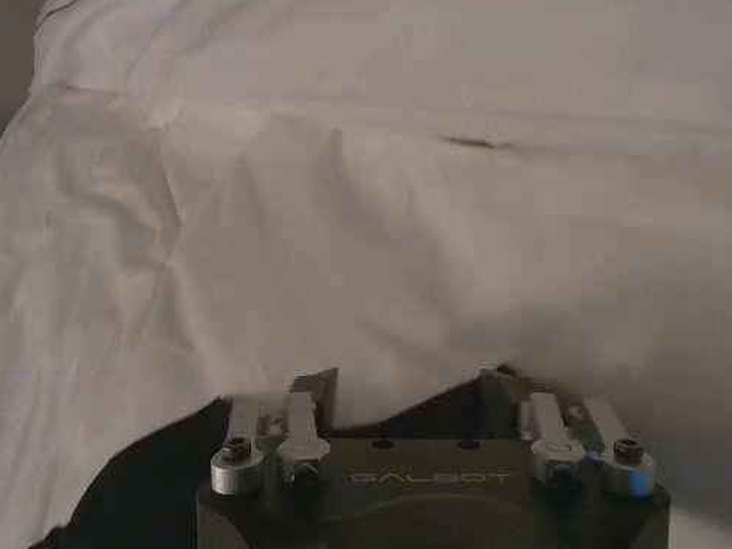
The camera sees the point at 670,481 at a depth of 0.158 m.
The scene depth at the point at 704,12 is 0.146 m.
The segment joining the point at 681,400 and the point at 704,12 has a length of 0.104 m.
The point at 51,481 lies at a distance from the point at 670,481 of about 0.418 m.
